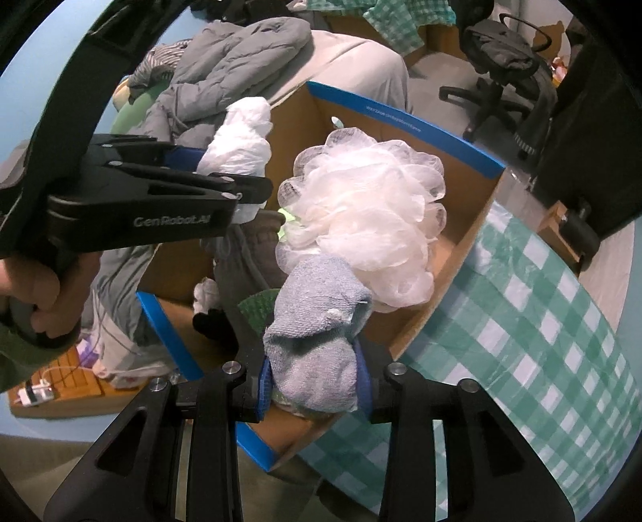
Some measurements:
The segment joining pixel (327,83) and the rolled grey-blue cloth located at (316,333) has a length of 89.1 cm.
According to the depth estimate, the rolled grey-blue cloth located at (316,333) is 9.2 cm from the camera.
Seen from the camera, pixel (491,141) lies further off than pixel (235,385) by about 83.8 cm.
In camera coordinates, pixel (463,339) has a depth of 21.8 cm.
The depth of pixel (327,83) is 70.5 cm.
